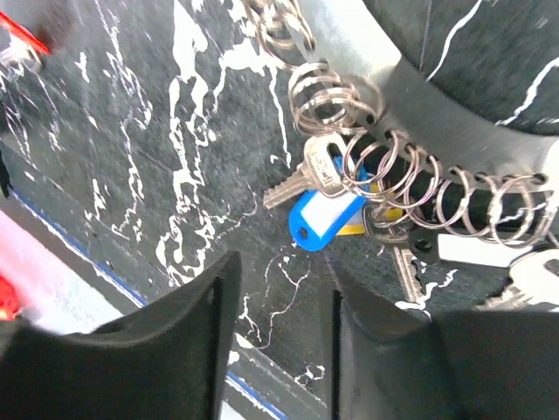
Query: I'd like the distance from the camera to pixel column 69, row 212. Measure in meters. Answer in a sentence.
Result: From where the picture was taken, pixel column 69, row 212 is about 0.33 meters away.
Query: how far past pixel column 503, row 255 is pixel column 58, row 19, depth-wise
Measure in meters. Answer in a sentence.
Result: Relative to the camera, pixel column 58, row 19 is deeper than pixel column 503, row 255 by 0.07 meters.
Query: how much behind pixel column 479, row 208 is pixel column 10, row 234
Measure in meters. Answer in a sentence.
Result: Relative to the camera, pixel column 10, row 234 is deeper than pixel column 479, row 208 by 0.34 meters.
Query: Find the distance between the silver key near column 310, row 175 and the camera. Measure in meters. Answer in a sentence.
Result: The silver key near column 310, row 175 is at a depth of 0.16 meters.
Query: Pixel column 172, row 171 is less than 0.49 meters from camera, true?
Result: Yes.
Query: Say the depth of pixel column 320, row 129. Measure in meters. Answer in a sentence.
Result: The picture puts pixel column 320, row 129 at a depth of 0.15 meters.
